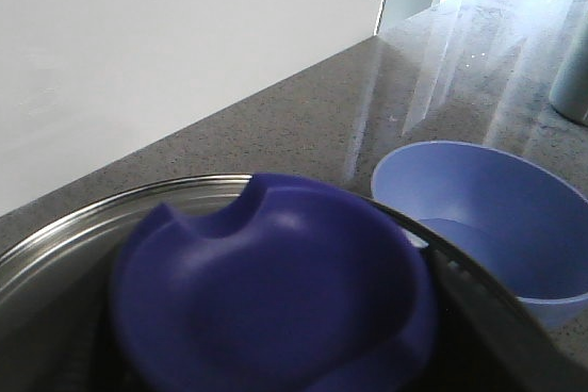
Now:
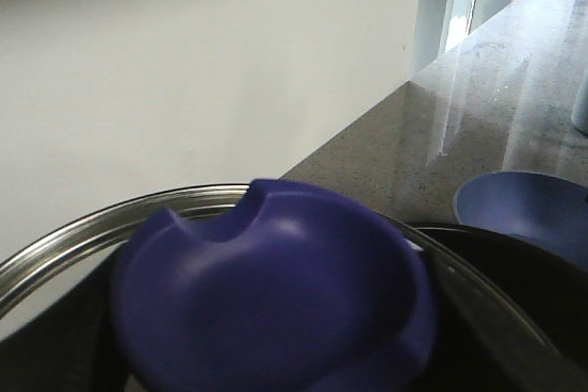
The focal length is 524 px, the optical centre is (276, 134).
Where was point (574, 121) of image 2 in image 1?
[551, 98]
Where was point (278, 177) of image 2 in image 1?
[189, 124]
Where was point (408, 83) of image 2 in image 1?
[374, 38]
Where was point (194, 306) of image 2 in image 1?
on the gripper
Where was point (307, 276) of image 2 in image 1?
moved
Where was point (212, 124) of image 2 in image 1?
[80, 40]
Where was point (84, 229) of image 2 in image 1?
moved
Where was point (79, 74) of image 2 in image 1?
out of view
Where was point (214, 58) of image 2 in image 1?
out of view
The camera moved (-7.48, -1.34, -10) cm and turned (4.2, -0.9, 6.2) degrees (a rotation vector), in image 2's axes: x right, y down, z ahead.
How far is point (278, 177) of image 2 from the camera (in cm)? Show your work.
In image 1: (189, 124)
Lens distortion: small
With the camera's turn undone = (189, 124) rotated by (-4.2, 0.9, -6.2) degrees = (199, 171)
Shift in x = 199 − 278 = -79 px
Pixels from centre = 199 − 276 = -77 px
Depth = (focal length × move right − pixels from centre × move ahead) / shift = (524 × (-7.48) − (-77) × (-10)) / (-79) = (-3919.52 − 770) / (-79) = -4689.52 / (-79) = 59.4 cm
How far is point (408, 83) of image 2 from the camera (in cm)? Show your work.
In image 1: (374, 38)
Lens distortion: small
With the camera's turn undone = (374, 38) rotated by (-4.2, 0.9, -6.2) degrees = (373, 67)
Shift in x = 373 − 408 = -35 px
Pixels from centre = 373 − 276 = 97 px
Depth = (focal length × move right − pixels from centre × move ahead) / shift = (524 × (-7.48) − 97 × (-10)) / (-35) = (-3919.52 − (-970)) / (-35) = -2949.52 / (-35) = 84.3 cm
